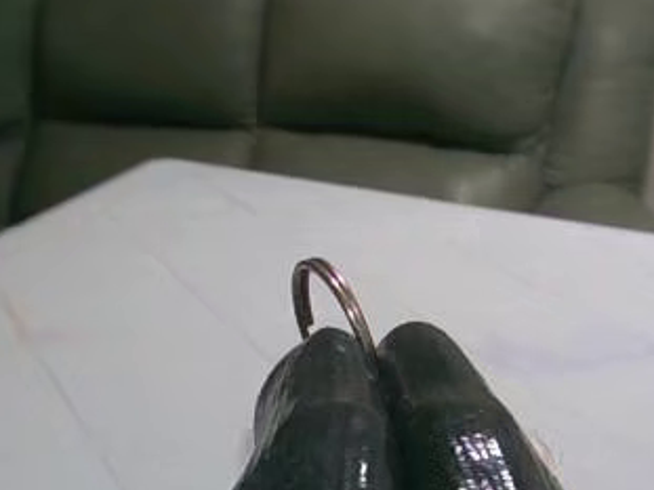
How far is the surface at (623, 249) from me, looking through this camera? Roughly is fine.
0.77 m.
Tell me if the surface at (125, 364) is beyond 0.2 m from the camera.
Yes.
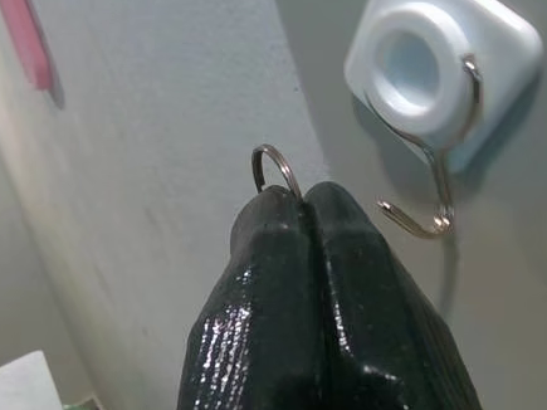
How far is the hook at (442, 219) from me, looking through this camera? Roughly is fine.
0.12 m.
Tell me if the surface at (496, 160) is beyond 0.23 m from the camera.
No.
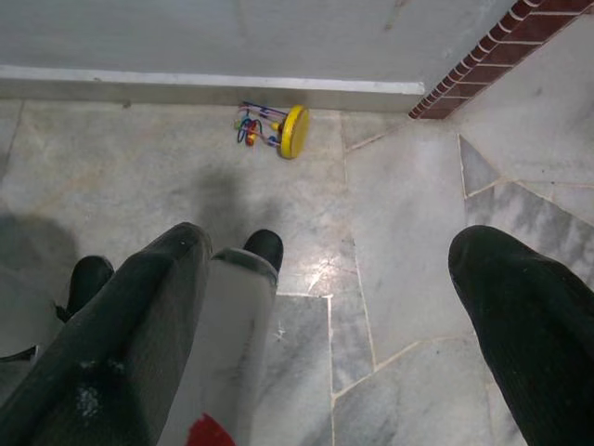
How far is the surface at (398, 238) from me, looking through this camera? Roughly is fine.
0.66 m.
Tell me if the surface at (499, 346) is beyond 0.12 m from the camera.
No.
